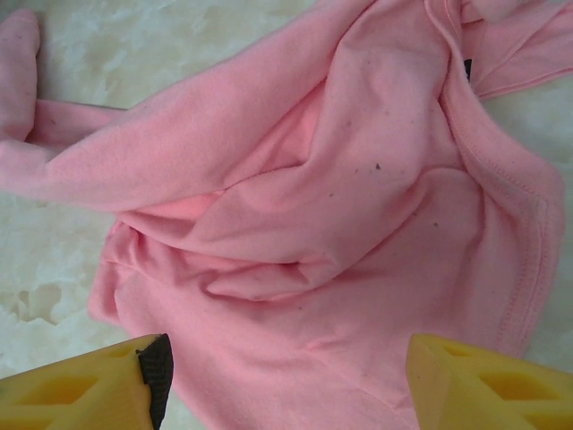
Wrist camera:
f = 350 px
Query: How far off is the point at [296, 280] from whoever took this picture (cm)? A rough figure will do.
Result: 18 cm
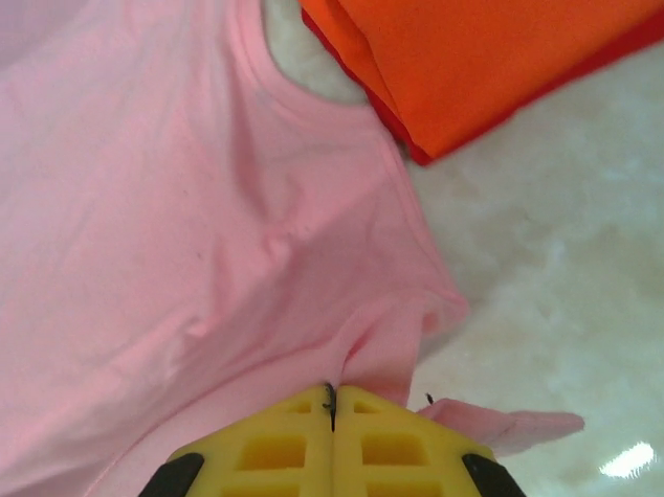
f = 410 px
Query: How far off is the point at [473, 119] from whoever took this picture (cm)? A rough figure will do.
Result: 19 cm
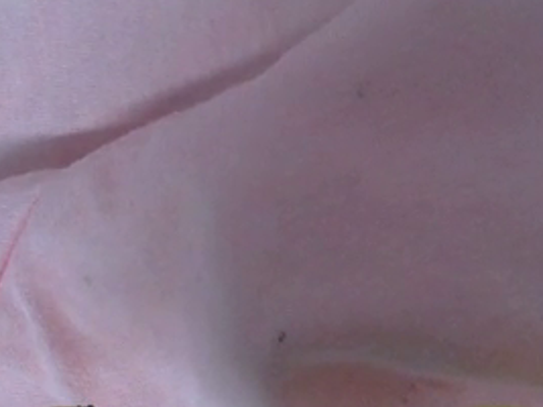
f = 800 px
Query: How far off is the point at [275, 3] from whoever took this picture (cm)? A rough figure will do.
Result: 14 cm
